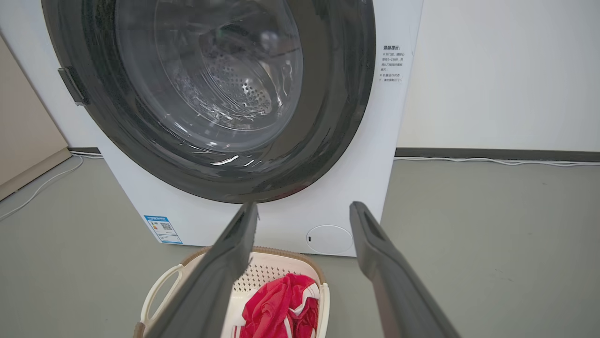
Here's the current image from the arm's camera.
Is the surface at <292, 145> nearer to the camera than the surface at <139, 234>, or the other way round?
The surface at <292, 145>.

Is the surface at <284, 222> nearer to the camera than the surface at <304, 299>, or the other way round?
The surface at <304, 299>.

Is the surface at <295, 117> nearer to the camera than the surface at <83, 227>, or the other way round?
The surface at <295, 117>.

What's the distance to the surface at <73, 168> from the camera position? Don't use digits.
Forty-five inches.

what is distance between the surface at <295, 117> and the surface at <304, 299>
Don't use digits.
Twelve inches.

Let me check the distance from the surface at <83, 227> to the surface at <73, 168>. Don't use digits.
Twenty-three inches.

